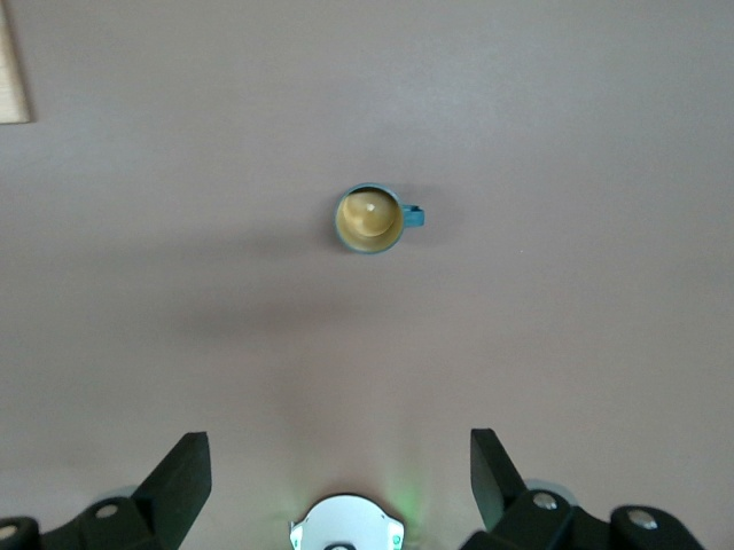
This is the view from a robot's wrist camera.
extra depth of the spot at pixel (468, 359) over the spot at pixel (215, 44) ... 10 centimeters.
camera-to-spot at pixel (613, 487) distance ... 71 centimeters.
the spot at pixel (461, 416) camera distance ... 68 centimeters.
closer to viewer the spot at pixel (482, 360) vs the spot at pixel (518, 57) ... The spot at pixel (518, 57).
range to the spot at pixel (114, 30) ... 55 centimeters.
dist the spot at pixel (613, 487) to the spot at pixel (518, 57) ... 67 centimeters.
